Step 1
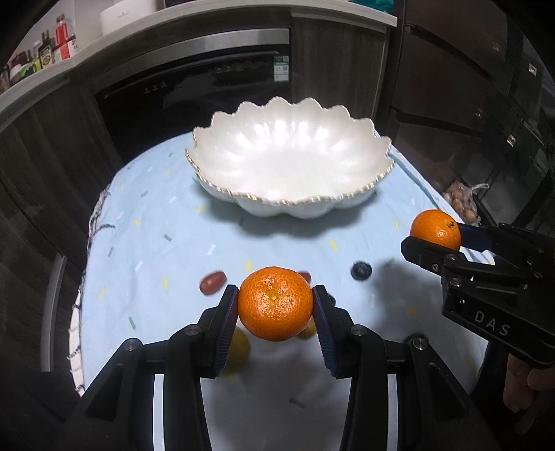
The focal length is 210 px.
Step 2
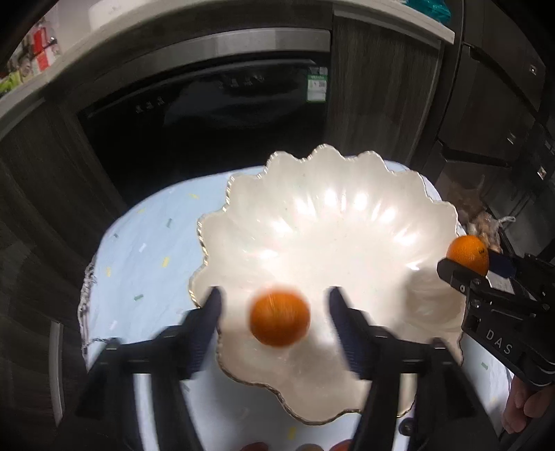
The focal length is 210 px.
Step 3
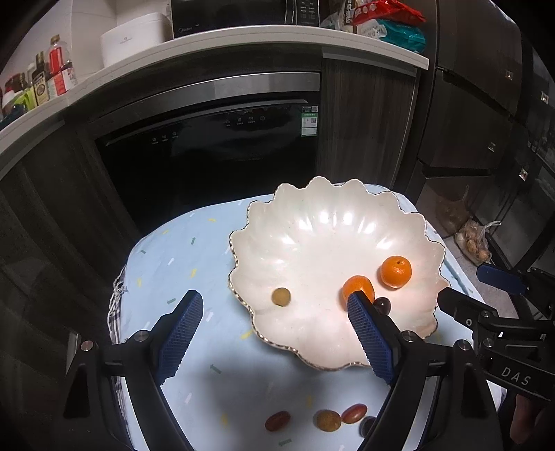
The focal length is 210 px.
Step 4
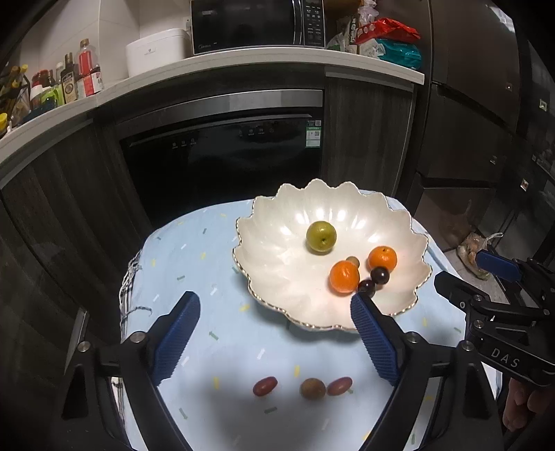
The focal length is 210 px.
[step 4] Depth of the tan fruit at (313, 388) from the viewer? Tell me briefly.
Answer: The depth is 17.8 cm.
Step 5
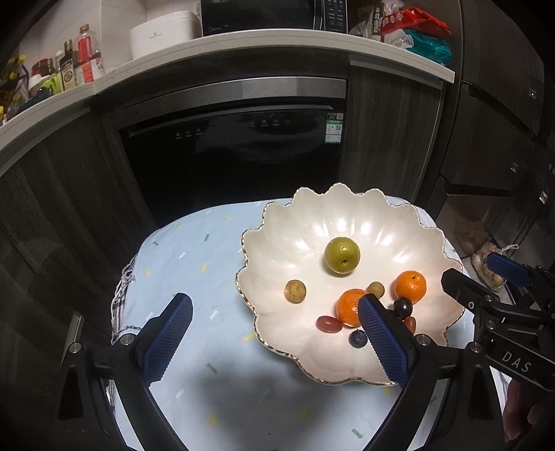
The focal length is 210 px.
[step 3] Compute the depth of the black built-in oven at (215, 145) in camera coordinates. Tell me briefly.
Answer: That's 48.3 cm.
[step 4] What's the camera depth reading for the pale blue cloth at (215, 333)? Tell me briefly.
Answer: Around 25.0 cm.
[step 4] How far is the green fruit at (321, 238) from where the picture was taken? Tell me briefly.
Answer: It's roughly 31.4 cm from the lens.
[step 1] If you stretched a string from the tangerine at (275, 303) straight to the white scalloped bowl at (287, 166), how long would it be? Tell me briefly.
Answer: My estimate is 25.4 cm.
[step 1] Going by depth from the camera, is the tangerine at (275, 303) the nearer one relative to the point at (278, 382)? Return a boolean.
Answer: true
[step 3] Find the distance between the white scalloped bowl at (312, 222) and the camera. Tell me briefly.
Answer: 33.7 cm or so.
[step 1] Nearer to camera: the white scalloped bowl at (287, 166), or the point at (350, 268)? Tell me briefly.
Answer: The point at (350, 268) is closest.
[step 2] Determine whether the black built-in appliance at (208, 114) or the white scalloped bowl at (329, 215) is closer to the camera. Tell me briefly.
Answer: Closer: the white scalloped bowl
